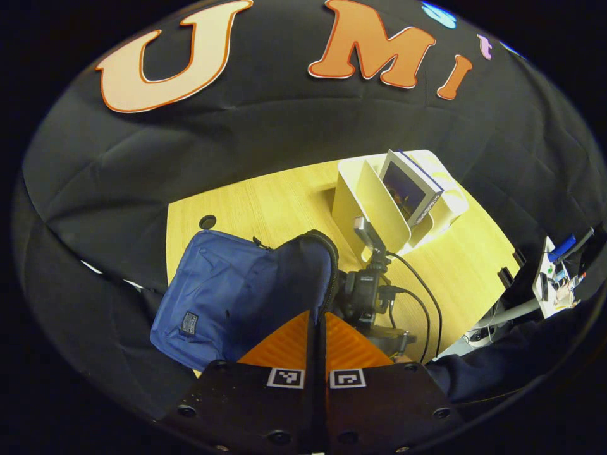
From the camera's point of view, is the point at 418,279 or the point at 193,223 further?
the point at 193,223

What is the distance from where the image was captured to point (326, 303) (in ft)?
0.485

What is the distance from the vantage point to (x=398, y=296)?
439 mm

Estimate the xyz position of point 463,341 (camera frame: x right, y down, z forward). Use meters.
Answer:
(0.881, 0.709, 0.673)

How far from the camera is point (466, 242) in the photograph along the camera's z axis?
53.3 centimetres

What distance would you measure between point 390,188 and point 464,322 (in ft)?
1.611

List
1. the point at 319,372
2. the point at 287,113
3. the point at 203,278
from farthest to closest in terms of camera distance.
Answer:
the point at 287,113 → the point at 203,278 → the point at 319,372

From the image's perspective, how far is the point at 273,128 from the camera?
48.6 centimetres

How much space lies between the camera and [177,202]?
0.619 m

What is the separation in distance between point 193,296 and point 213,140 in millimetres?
426

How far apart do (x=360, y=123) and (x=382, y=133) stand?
0.447ft

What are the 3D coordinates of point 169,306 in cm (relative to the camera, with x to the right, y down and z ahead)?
(-25.5, 16.6, 29.2)

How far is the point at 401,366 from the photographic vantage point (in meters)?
0.060

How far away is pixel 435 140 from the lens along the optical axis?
0.782 metres

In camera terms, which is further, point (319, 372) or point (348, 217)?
point (348, 217)

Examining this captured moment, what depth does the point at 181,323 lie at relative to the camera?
280 millimetres

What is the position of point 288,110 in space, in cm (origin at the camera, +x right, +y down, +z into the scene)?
(-4.1, -34.0, 44.0)

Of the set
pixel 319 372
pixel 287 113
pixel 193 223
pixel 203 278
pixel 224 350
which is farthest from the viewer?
pixel 193 223

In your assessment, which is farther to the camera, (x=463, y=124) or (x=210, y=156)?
(x=463, y=124)

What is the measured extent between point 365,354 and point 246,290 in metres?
0.314

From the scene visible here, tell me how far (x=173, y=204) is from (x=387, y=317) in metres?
0.774

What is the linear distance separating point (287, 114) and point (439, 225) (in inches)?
21.35

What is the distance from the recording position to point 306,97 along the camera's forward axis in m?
0.412
